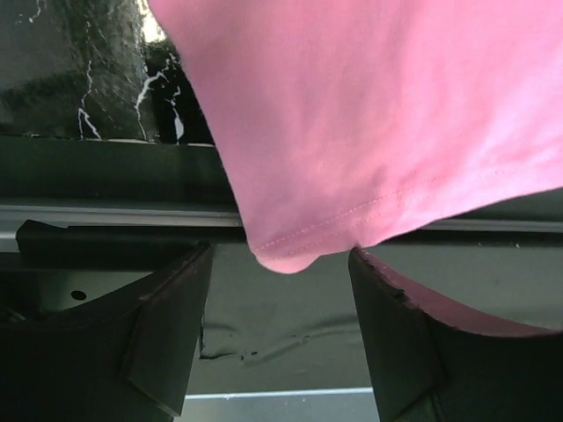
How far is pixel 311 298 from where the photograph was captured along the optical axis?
6.77 inches

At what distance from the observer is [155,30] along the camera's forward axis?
0.333ft

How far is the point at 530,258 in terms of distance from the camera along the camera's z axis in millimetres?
173

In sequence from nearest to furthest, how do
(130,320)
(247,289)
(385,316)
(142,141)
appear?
(130,320)
(385,316)
(142,141)
(247,289)

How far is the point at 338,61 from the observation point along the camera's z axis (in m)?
0.111

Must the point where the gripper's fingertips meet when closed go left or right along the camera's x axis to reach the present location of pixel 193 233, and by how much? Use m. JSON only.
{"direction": "left", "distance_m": 0.036}

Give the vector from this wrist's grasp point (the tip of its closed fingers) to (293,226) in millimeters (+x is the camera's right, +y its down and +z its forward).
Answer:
(6, -14, -6)

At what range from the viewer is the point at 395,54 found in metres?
0.111

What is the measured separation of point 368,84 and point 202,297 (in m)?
0.103

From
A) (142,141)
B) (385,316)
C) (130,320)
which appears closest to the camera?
(130,320)

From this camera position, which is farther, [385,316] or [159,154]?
[159,154]

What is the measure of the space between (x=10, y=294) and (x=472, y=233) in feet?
0.684

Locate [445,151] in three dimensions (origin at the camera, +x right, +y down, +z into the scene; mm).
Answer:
(63, -24, 132)

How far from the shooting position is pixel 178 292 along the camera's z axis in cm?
10.8

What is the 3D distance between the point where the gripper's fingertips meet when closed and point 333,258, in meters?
0.027

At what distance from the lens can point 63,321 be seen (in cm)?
7.0

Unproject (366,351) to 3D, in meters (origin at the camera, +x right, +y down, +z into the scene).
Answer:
(0.030, 0.049, 0.123)

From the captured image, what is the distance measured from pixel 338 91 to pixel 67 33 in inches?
3.34

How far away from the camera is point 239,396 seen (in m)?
0.217

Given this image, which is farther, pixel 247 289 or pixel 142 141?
pixel 247 289

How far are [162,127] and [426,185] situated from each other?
10.4cm

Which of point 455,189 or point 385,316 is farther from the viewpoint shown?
point 455,189

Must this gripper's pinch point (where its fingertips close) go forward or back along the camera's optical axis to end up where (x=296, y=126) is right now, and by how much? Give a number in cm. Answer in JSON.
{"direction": "back", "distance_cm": 2.7}

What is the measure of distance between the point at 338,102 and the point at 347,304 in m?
0.104

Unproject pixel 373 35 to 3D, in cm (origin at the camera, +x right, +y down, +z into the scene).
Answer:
(2.9, -5.6, 10.7)

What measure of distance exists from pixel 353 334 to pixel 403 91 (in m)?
0.131

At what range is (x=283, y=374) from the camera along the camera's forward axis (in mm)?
206
